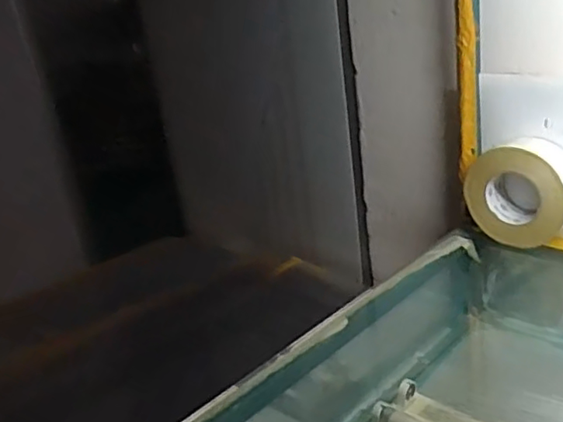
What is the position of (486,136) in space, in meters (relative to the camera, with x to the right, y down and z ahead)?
(0.298, -0.109, 0.871)

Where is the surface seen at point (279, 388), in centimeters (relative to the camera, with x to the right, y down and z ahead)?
(-0.2, 19.3, 66.4)

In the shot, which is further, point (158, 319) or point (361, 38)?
point (158, 319)

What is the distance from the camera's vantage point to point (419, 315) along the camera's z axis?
3.400 feet

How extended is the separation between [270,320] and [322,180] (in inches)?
13.04

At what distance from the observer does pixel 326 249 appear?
1375mm

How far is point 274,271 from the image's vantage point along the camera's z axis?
4.471 feet

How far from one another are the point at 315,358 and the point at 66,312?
4.433 ft

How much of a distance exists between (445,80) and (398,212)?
264 millimetres

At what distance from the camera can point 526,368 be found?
3.183 ft

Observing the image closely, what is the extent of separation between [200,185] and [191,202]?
9.3cm

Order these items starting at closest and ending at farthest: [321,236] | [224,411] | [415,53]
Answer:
[224,411]
[415,53]
[321,236]

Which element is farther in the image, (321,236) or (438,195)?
(321,236)

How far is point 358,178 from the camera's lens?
117.3 cm

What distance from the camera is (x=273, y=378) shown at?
657 mm

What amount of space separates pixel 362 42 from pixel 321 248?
503 mm

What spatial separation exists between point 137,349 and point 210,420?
68.1 centimetres

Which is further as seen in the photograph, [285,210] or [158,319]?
[285,210]

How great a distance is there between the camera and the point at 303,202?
54.03 inches

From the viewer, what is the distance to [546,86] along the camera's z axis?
81.4cm

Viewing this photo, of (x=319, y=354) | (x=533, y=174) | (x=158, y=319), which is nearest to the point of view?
(x=319, y=354)

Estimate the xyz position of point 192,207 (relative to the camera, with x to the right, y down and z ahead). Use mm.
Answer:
(-245, -10, 1690)

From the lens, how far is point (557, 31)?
0.791m
